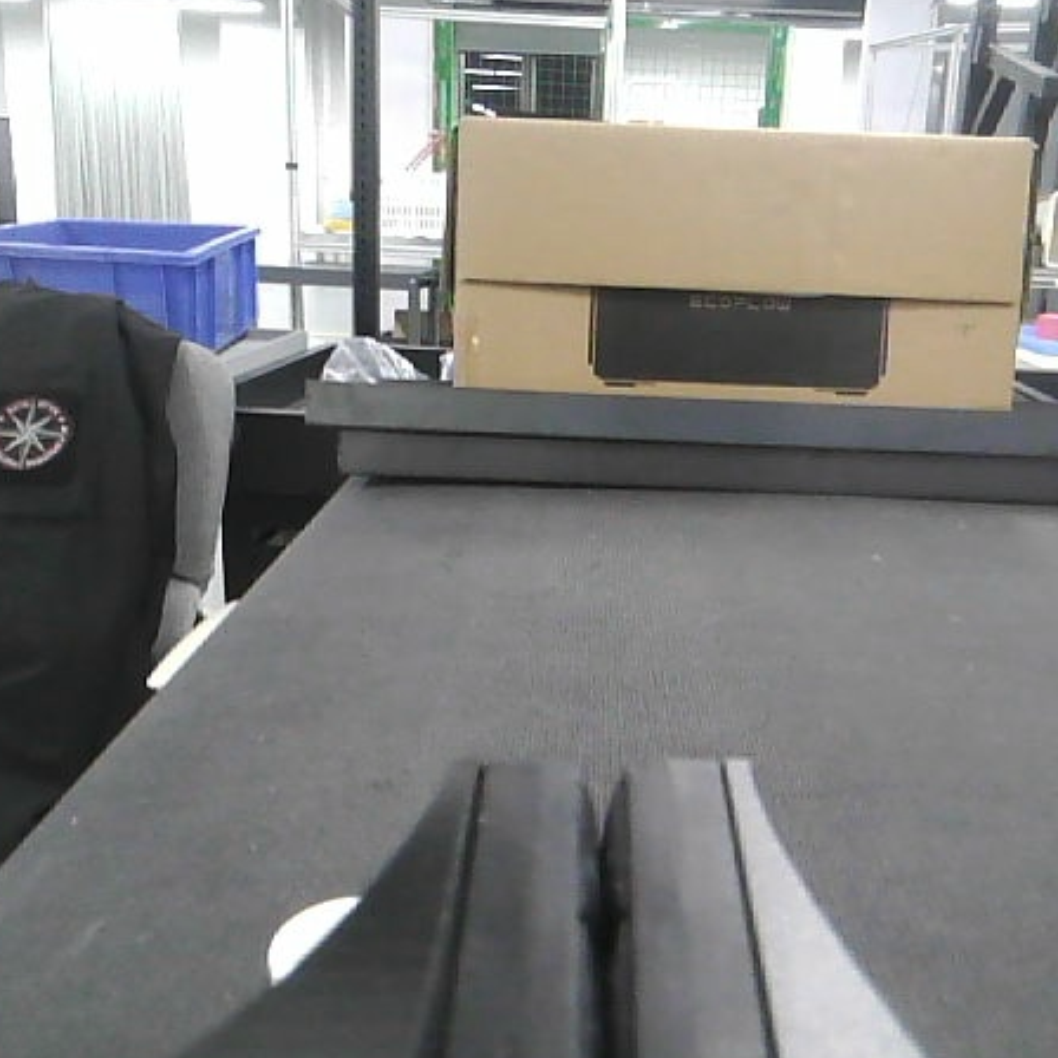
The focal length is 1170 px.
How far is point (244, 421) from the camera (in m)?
1.482
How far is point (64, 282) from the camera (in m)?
1.511
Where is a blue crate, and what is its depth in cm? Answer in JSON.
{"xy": [109, 265], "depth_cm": 150.4}
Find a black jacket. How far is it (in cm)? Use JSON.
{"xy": [5, 582], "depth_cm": 104.5}
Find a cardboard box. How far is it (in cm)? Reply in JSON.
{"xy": [740, 249], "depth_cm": 95.0}
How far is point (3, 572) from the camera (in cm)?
104.6
